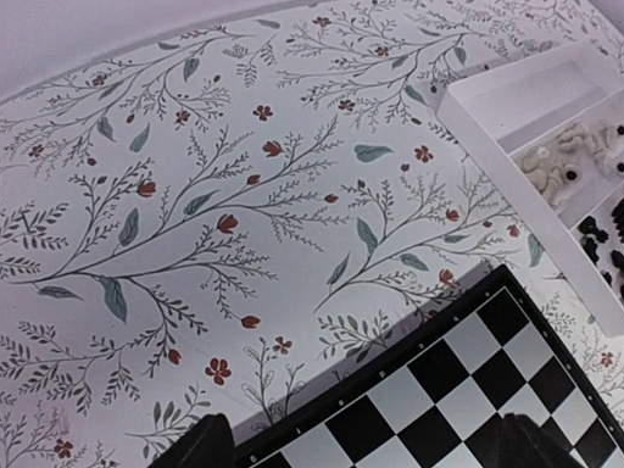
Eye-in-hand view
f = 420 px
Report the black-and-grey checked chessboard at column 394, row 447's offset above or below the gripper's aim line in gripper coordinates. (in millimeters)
down: 131
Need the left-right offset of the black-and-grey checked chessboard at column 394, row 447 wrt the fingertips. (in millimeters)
right: 17
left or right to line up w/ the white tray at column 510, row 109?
right
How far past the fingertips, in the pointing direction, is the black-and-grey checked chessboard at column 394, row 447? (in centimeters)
8.6
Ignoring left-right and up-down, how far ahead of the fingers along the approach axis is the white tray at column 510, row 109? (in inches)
13.5
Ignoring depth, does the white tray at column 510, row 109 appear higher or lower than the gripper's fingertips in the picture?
higher
